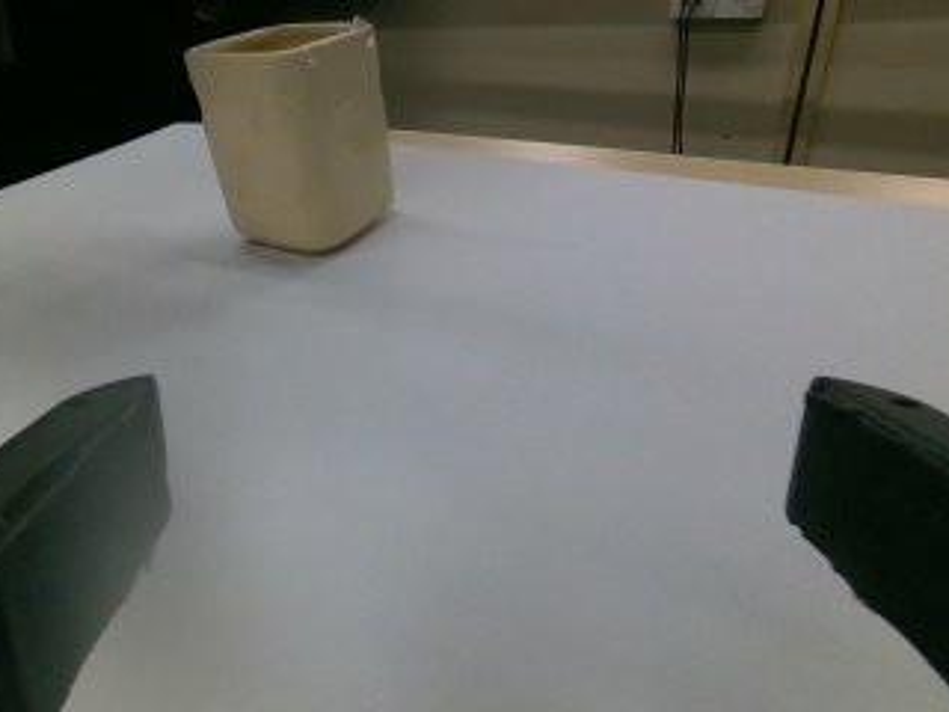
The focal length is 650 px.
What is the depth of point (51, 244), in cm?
42.8
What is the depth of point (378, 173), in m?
0.371
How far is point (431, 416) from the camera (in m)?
0.241
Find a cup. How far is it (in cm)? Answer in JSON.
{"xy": [286, 78], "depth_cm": 30.6}
